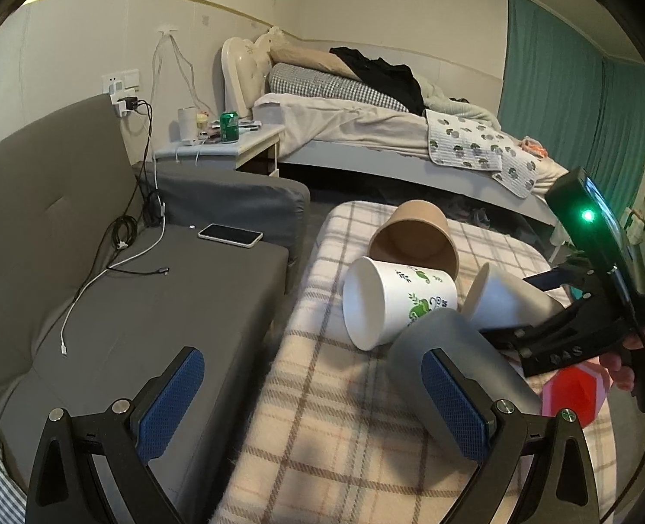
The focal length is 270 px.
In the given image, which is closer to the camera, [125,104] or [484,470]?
[484,470]

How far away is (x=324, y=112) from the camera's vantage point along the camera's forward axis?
1.17 metres

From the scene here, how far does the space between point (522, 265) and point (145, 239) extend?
0.87 metres

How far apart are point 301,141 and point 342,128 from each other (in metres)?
0.22

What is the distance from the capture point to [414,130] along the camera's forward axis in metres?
1.14

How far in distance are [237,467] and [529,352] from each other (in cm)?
20.2

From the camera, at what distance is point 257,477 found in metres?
0.12

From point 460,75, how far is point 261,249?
2.72m

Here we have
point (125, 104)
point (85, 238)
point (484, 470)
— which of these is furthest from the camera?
point (125, 104)

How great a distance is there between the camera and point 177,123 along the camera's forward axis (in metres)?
0.91

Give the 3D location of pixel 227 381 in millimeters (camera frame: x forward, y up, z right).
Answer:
(390, -197, -156)

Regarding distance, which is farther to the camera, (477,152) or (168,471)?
(477,152)

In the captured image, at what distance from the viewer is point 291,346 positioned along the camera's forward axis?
0.21 metres

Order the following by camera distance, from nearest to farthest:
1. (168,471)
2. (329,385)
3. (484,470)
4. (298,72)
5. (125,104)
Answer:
(484,470) → (329,385) → (168,471) → (125,104) → (298,72)

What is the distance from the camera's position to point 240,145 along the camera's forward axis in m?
0.82

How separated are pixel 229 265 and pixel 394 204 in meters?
1.22

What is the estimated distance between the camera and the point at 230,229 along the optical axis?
2.235 feet

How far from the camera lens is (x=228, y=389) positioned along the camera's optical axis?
0.39 metres

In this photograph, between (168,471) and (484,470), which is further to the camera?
(168,471)

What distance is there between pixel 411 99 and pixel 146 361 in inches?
62.36

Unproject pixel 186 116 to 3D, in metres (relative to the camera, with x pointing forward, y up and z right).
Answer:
(0.831, 0.577, -0.521)

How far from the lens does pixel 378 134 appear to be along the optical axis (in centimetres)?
118.1

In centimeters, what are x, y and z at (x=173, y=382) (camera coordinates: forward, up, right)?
(7.5, -4.1, -5.1)
